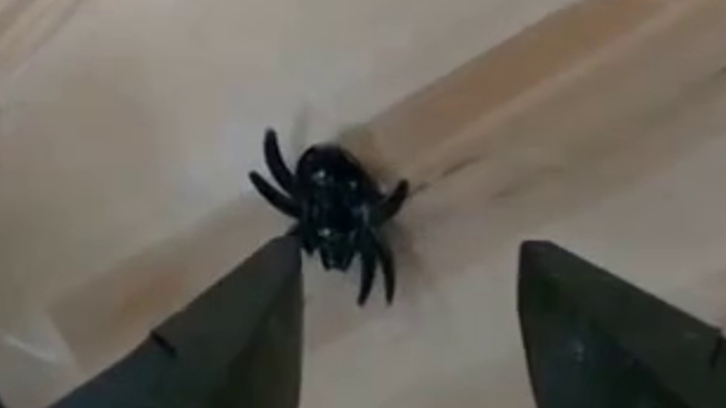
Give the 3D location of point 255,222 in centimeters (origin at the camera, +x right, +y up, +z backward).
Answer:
(-2.0, -0.3, -14.2)

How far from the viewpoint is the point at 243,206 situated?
0.14 metres

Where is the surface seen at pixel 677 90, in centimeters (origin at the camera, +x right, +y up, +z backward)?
(4.5, 1.6, -11.0)

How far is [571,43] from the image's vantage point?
112 millimetres

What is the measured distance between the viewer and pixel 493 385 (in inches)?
5.42

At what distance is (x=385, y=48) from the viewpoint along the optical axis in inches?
4.79

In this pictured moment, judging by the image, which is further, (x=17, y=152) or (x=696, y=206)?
(x=17, y=152)

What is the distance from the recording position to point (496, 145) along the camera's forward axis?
122mm

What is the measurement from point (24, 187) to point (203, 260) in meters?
0.04

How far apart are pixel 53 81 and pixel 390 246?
0.07m

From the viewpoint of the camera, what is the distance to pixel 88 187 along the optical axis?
0.15m

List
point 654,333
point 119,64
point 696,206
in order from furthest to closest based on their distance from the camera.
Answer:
point 119,64, point 696,206, point 654,333

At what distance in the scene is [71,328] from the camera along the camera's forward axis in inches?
6.61

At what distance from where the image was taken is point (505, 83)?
118mm

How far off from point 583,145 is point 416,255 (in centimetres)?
3.4

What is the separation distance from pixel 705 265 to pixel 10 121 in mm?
131

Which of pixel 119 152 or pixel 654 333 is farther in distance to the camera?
pixel 119 152

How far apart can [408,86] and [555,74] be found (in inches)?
0.91

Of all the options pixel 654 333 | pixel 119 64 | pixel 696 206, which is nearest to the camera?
pixel 654 333

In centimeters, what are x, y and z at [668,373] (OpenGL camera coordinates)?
(2.7, -1.5, -7.0)

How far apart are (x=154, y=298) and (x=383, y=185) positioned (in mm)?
58

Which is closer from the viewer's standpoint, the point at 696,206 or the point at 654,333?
the point at 654,333

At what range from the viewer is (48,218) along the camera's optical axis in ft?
0.52
